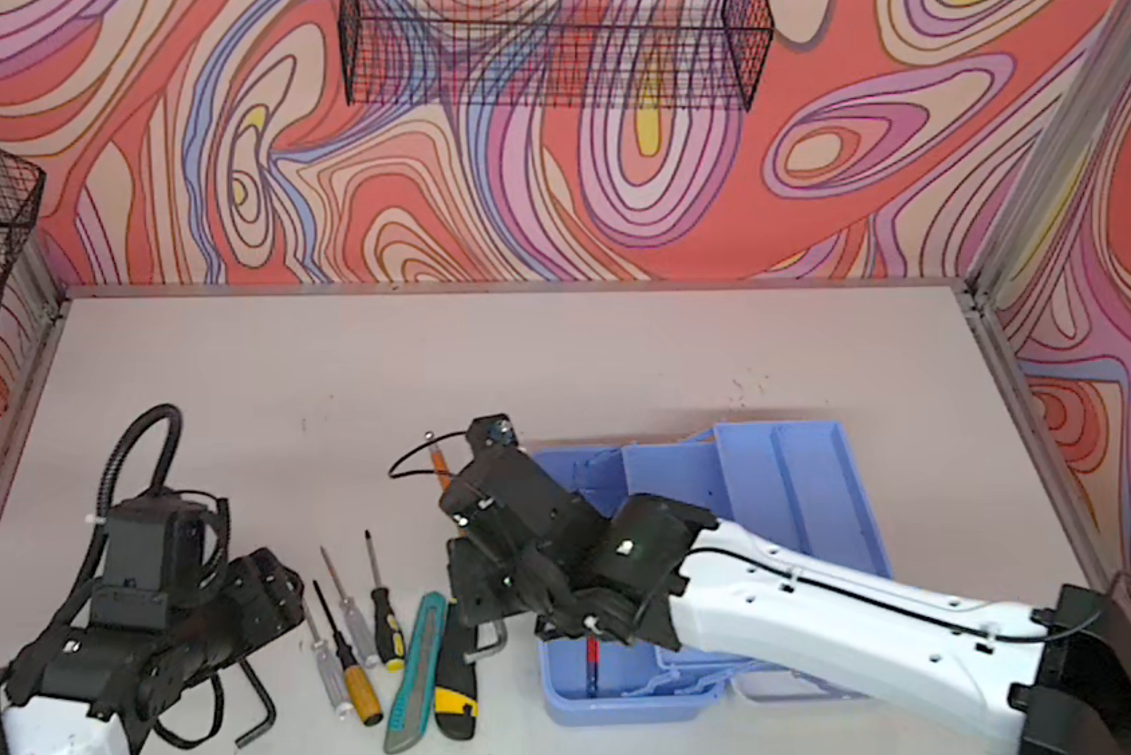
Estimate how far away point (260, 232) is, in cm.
121.8
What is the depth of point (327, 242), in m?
1.23
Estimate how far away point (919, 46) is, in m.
1.05
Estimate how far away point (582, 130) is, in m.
1.12
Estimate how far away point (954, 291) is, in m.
1.27
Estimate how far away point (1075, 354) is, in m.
1.11
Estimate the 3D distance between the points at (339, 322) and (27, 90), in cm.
43.8
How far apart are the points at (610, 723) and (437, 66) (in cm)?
68.4
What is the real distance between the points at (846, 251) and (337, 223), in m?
0.65
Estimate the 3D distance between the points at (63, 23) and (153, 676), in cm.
73.0
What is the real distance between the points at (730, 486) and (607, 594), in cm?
36.7
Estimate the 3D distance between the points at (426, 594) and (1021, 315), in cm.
83.0
